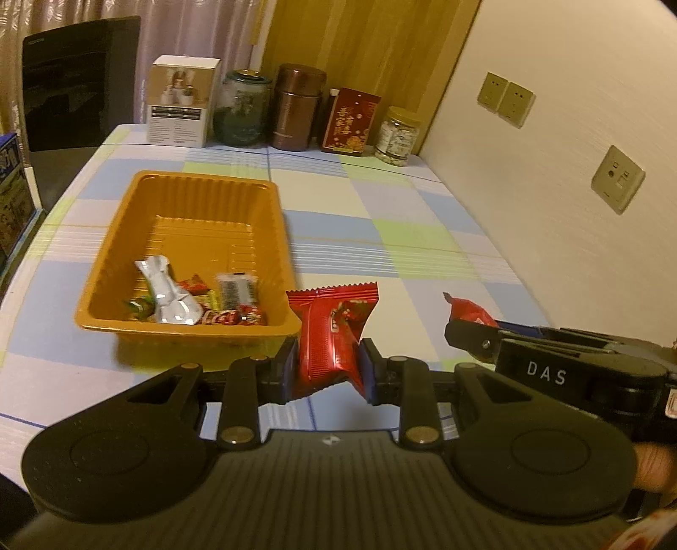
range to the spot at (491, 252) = 24.2 inches.
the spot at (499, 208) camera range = 24.9 inches.
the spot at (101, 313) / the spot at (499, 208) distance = 29.1 inches.
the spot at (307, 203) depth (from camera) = 22.1 inches.
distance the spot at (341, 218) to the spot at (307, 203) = 2.7 inches.
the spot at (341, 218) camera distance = 21.8 inches.
